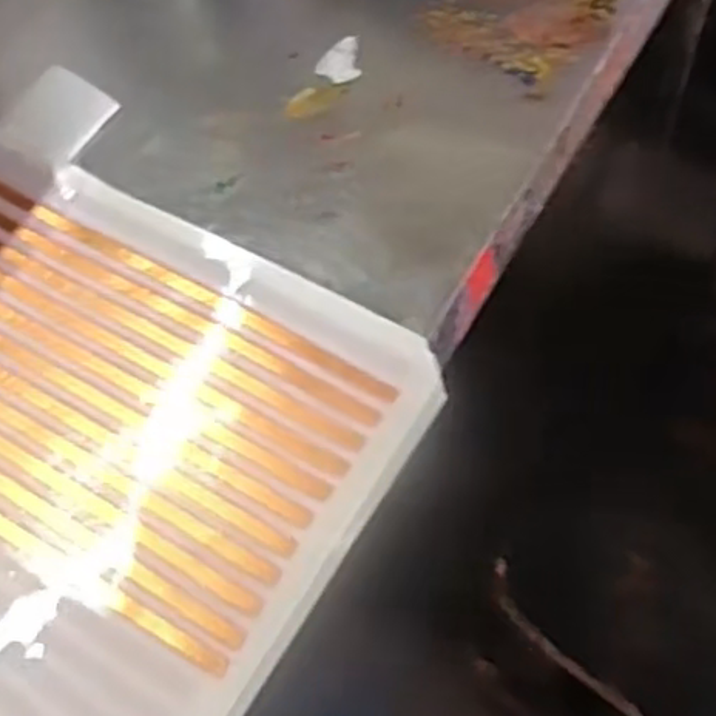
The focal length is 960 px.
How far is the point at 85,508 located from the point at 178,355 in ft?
0.245

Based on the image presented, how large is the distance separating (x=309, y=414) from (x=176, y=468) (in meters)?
0.059

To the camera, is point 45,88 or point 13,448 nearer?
point 13,448

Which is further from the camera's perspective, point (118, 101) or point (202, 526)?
point (118, 101)

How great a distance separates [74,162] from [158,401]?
14.0 centimetres

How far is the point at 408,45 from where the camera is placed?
493 millimetres

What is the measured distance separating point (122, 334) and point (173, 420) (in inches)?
1.94

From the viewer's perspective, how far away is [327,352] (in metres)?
0.408

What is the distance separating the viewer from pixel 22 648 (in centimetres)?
36.5

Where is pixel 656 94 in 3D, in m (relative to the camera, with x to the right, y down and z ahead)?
(0.327, -0.289, 1.053)

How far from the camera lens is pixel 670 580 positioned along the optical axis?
64.2 centimetres

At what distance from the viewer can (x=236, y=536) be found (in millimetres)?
378

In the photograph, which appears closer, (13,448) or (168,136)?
(13,448)

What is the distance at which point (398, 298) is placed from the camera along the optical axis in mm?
419

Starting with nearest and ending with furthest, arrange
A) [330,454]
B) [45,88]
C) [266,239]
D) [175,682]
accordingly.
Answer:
[175,682] < [330,454] < [266,239] < [45,88]

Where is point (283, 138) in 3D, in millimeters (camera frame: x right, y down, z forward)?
(-37, -109, 472)

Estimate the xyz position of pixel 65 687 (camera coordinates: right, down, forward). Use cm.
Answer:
(-10.8, 12.1, 35.5)

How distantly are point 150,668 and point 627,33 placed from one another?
1.248ft

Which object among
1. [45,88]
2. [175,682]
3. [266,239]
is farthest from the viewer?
[45,88]

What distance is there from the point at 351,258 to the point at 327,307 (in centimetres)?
2.8

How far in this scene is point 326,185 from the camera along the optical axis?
1.487 feet

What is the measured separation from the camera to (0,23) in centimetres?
53.2

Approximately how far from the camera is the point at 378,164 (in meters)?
0.457
